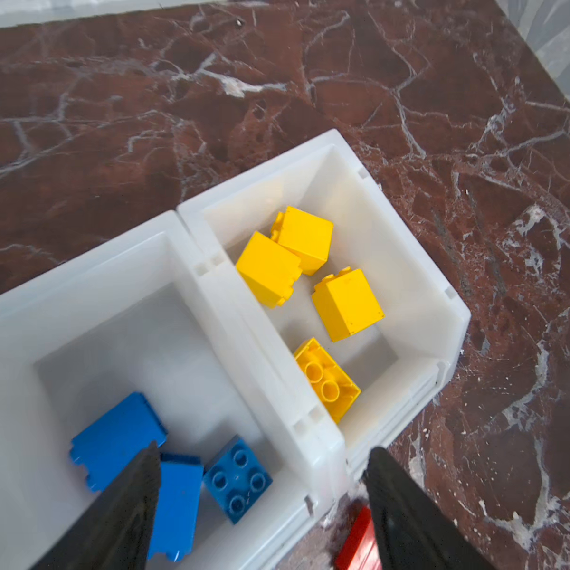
In image pixels, stepping by dx = x of the yellow lego at column 346, row 301 minus x of the small square blue plastic brick at column 238, row 479 moves you which way, left or right?
(A) left (B) right
B
Which direction, as seen by the camera, would carry the yellow lego at column 346, row 301 away from the small square blue plastic brick at column 238, row 479 rather than toward it: left or right?
(A) left (B) right
B
